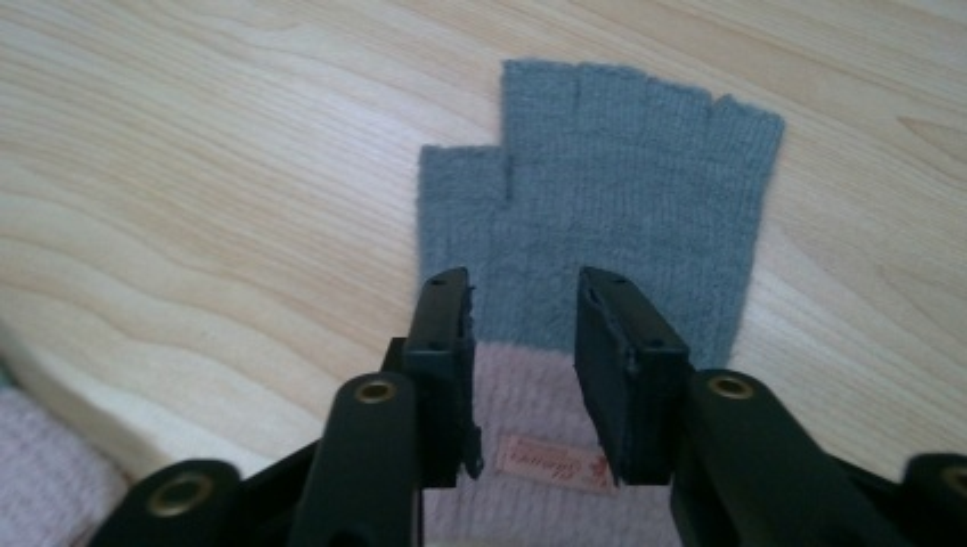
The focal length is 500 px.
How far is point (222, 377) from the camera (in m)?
0.16
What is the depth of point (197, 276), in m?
0.17
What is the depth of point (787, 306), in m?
0.15
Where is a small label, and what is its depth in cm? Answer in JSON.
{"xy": [539, 461], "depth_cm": 14.5}
